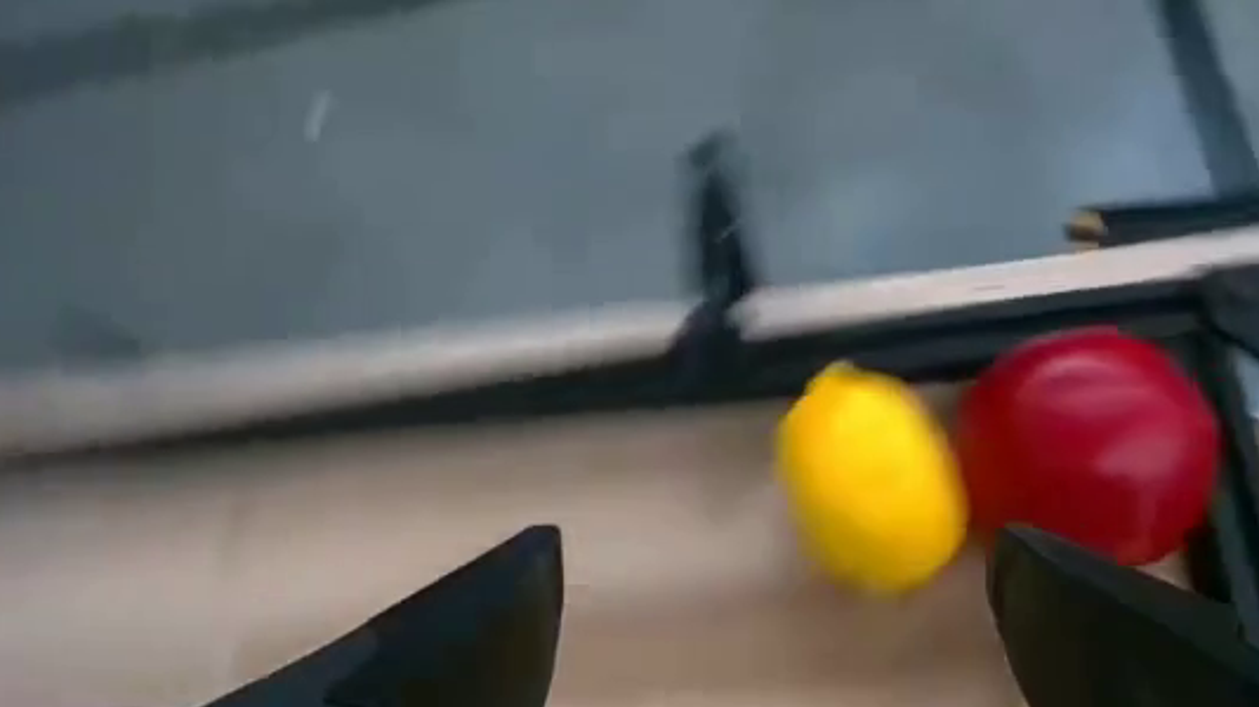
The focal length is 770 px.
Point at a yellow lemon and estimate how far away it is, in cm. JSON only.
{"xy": [866, 479], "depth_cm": 21.6}
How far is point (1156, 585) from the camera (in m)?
0.084
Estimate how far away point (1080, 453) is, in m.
0.199
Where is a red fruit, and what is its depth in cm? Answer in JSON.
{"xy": [1090, 444], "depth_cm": 20.0}
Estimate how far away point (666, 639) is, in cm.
25.5
